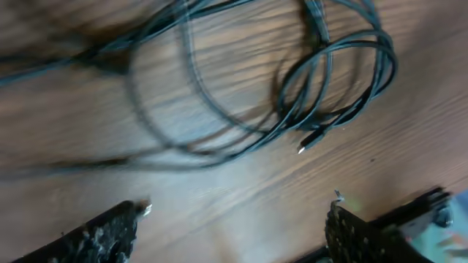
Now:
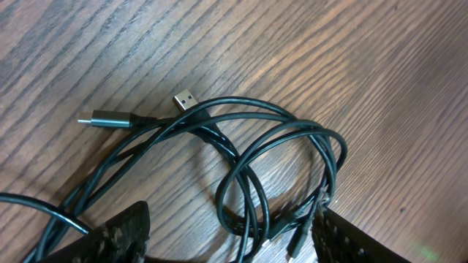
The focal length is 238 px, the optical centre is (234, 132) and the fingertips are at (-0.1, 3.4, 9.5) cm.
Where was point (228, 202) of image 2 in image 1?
[290, 85]
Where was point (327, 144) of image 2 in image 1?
[385, 64]
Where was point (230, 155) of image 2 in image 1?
[323, 38]
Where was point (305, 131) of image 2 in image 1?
[380, 45]
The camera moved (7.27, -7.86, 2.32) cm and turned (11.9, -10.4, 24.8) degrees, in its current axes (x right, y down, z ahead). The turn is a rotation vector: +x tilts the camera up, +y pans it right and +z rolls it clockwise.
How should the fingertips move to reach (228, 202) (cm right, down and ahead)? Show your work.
In image 1: (290, 85)
Lens distortion: small
Corrected for the turn = (290, 85) rotated by (-11.9, 10.4, -24.8) degrees = (319, 104)
Disparity in y = 104 - 202 = -98 px
Pixels from centre = 104 - 132 = -28 px
Depth = (focal length * move down - pixels from centre * move ahead) / disparity = (238 * (-7.86) - (-28) * 2.32) / (-98) = (-1870.68 - (-64.96)) / (-98) = -1805.72 / (-98) = 18.4 cm
Right of the camera = (x - centre x) * depth / focal length = (228 - 234) * 18.4 / 238 = -0.5 cm
Down from the camera = (y - centre y) * depth / focal length = (202 - 132) * 18.4 / 238 = 5.4 cm
Offset = (right, down, depth) - fingertips = (-0.5, 5.4, 18.4) - (-0.1, 3.4, 9.5) = (-0.4, 2.0, 8.9) cm
Between the fingers? no
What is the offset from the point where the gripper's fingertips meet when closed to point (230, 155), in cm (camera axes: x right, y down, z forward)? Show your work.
In image 1: (323, 38)
Lens distortion: small
Corrected for the turn = (323, 38) rotated by (-11.9, 10.4, -24.8) degrees = (327, 49)
Disparity in y = 49 - 155 = -106 px
Pixels from centre = 49 - 132 = -83 px
Depth = (focal length * move down - pixels from centre * move ahead) / disparity = (238 * (-7.86) - (-83) * 2.32) / (-106) = (-1870.68 - (-192.56)) / (-106) = -1678.12 / (-106) = 15.8 cm
Right of the camera = (x - centre x) * depth / focal length = (230 - 234) * 15.8 / 238 = -0.3 cm
Down from the camera = (y - centre y) * depth / focal length = (155 - 132) * 15.8 / 238 = 1.5 cm
Offset = (right, down, depth) - fingertips = (-0.3, 1.5, 15.8) - (-0.1, 3.4, 9.5) = (-0.2, -1.9, 6.3) cm
Between the fingers? no
